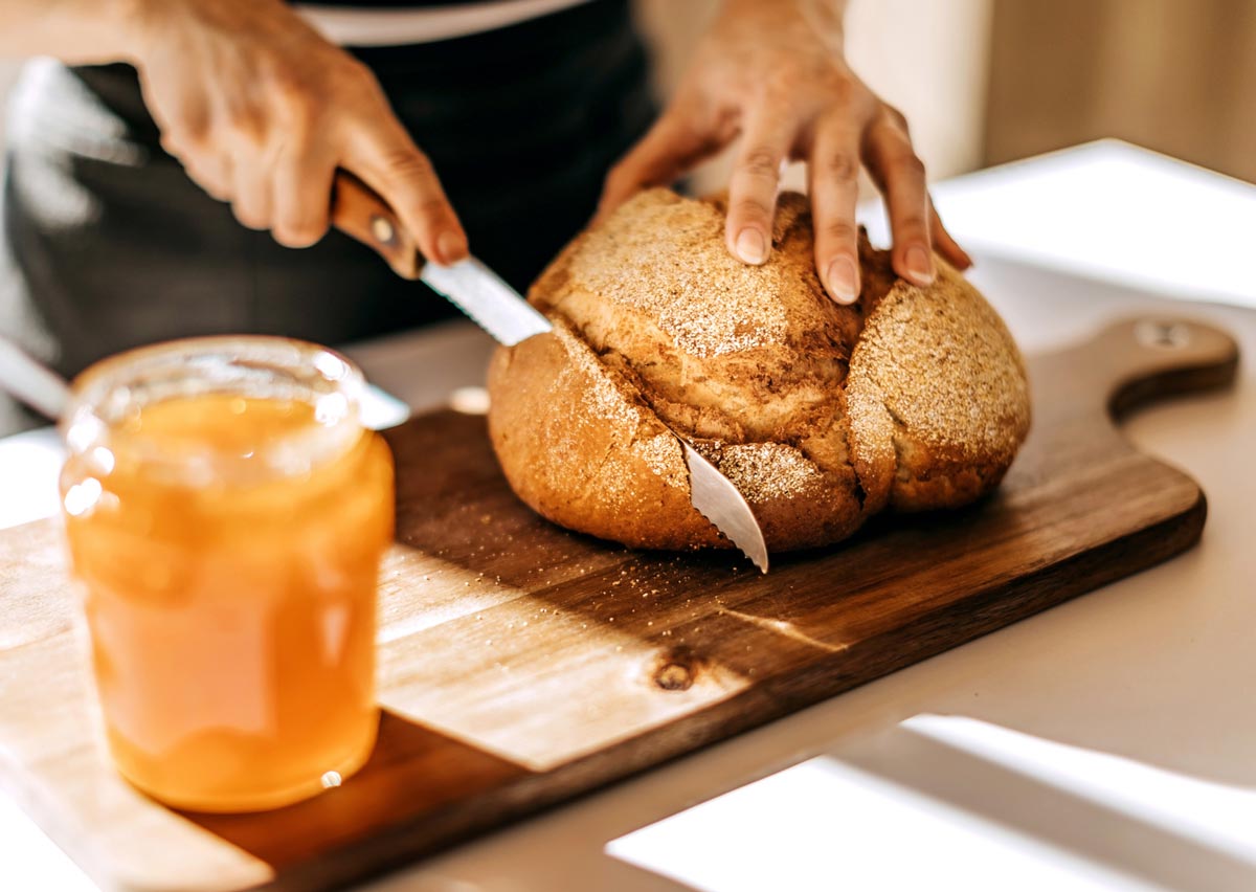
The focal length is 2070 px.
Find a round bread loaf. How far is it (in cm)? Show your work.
Location: (748, 385)
Edge pixels: (489, 371), (1028, 397)
Span in pixels = √((1028 - 489)² + (397 - 371)²) = 540 px
Physical span ≈ 19.8 cm
Depth = focal length · physical span / span in pixels = 2070 · 19.8 / 540 = 75.9 cm
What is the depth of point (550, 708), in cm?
66.5
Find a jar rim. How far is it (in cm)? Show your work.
Location: (219, 377)
Edge pixels: (70, 400), (359, 395)
Span in pixels = √((359 - 70)² + (400 - 395)²) = 289 px
Physical span ≈ 8.6 cm
Depth = focal length · physical span / span in pixels = 2070 · 8.6 / 289 = 61.6 cm
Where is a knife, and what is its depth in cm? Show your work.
Location: (516, 329)
Edge pixels: (335, 182), (765, 544)
Span in pixels = √((765 - 335)² + (544 - 182)²) = 562 px
Physical span ≈ 21.1 cm
Depth = focal length · physical span / span in pixels = 2070 · 21.1 / 562 = 77.7 cm
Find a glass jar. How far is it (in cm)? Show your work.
Location: (230, 566)
Edge pixels: (211, 340), (249, 808)
Span in pixels = √((249 - 211)² + (808 - 340)²) = 470 px
Physical span ≈ 13.6 cm
Depth = focal length · physical span / span in pixels = 2070 · 13.6 / 470 = 59.9 cm
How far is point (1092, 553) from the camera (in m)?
0.752
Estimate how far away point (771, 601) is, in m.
0.727
